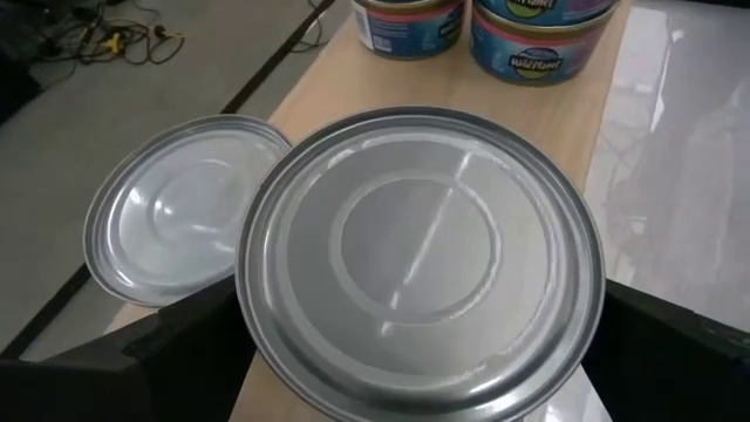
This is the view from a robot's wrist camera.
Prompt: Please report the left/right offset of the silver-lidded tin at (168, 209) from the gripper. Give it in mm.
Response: My estimate is 91mm left.

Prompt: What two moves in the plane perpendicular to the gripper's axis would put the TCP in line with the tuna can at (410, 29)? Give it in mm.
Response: Go 10mm right and 85mm up.

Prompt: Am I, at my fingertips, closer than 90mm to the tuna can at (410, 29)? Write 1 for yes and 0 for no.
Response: 0

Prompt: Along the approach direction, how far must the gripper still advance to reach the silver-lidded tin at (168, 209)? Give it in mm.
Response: Around 40mm forward.

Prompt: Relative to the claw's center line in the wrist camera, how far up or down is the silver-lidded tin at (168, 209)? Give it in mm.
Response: Nudge it 8mm up.

